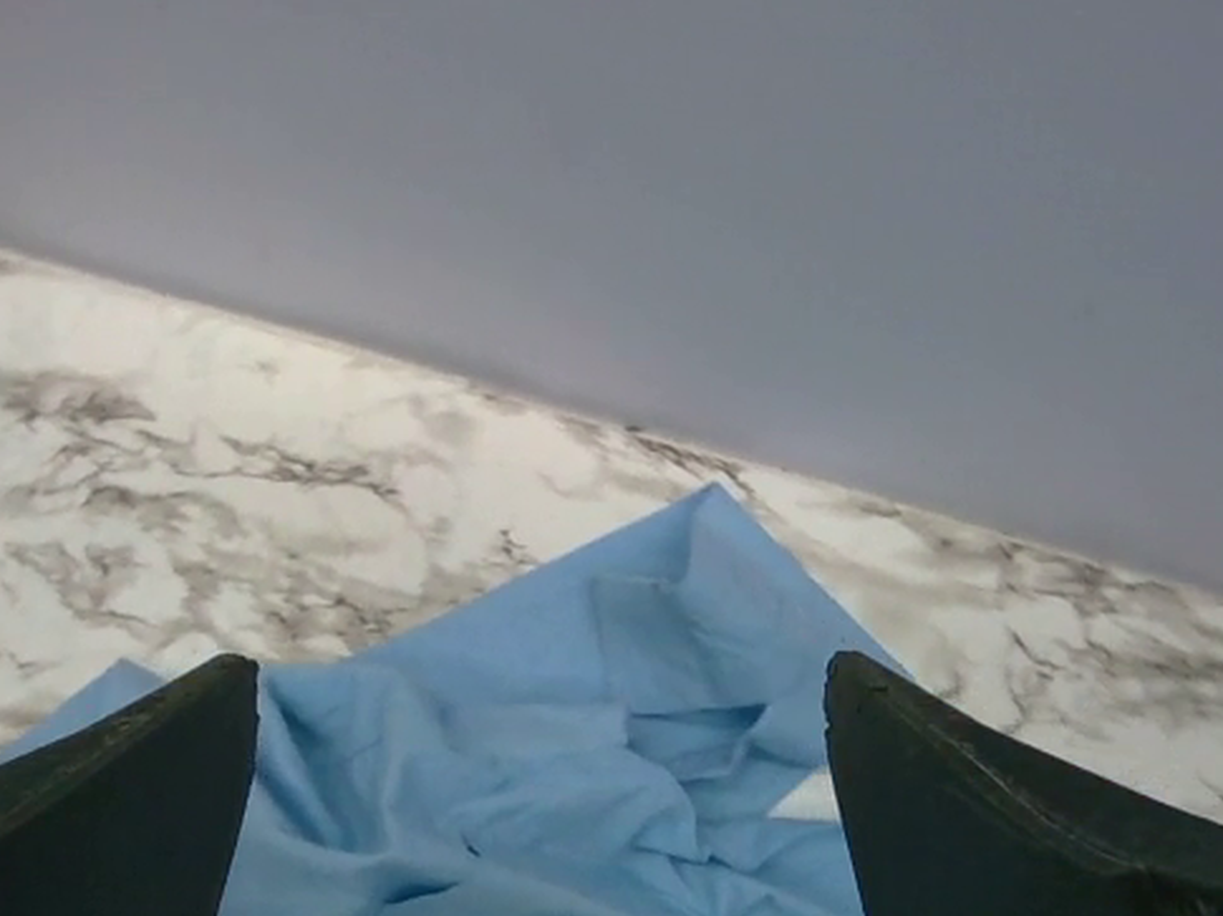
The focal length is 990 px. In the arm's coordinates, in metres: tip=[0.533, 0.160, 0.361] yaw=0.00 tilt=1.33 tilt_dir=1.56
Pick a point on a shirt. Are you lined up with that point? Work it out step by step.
Shirt: at (523, 914)
Going straight down, the gripper lands at: (525, 901)
Error right in the image ≈ -0.001 m
Error up in the image ≈ -0.002 m
Image right, in the arm's axes = (cos(yaw), sin(yaw)) = (cos(0.00), sin(0.00)) = (1.000, 0.000)
Image up, in the arm's axes = (-sin(yaw), cos(yaw)) = (0.000, 1.000)
Move = error right * image right + error up * image up = -0.001 * (1.000, 0.000) + (-0.002) * (0.000, 1.000) = (-0.001, -0.002) m
New position = tip + move = (0.533, 0.160) + (-0.001, -0.002) = (0.532, 0.158) m
Length of the move = sqrt((-0.001)^2 + (-0.002)^2) = 0.002 m
Lined up (within 0.02 m)? 0.002 < 0.02, so yes
